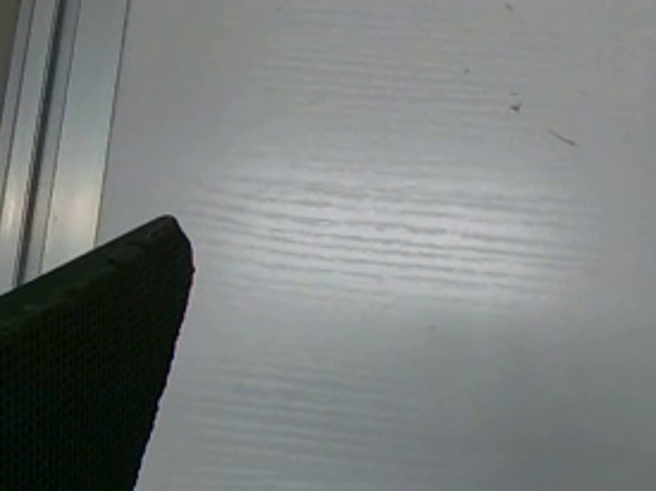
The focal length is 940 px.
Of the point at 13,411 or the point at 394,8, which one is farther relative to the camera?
the point at 394,8

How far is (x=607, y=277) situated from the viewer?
346mm

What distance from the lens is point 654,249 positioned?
34.5 cm

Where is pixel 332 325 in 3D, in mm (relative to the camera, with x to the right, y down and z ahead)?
(3, 29, 357)

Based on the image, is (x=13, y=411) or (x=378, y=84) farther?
(x=378, y=84)

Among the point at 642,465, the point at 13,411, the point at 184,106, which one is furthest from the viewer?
the point at 184,106

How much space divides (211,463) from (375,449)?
0.193 ft

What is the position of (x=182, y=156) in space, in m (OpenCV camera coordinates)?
(-0.054, -0.035, 0.367)

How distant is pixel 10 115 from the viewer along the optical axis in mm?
381

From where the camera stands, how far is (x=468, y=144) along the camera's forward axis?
14.00 inches

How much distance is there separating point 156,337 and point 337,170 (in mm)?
223

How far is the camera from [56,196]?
37.4 cm

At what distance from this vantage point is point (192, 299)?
1.192ft

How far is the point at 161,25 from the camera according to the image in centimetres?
37.2

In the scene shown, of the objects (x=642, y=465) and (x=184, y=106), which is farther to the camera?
(x=184, y=106)

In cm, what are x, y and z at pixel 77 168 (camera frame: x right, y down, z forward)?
(-9.3, -3.0, 37.3)

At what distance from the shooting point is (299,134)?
363 mm

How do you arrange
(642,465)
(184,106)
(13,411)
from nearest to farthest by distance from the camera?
1. (13,411)
2. (642,465)
3. (184,106)

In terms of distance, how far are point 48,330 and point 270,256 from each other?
250 millimetres

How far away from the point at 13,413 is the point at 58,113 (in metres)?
0.29

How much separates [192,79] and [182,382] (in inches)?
4.44

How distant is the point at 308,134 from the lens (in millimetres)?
363
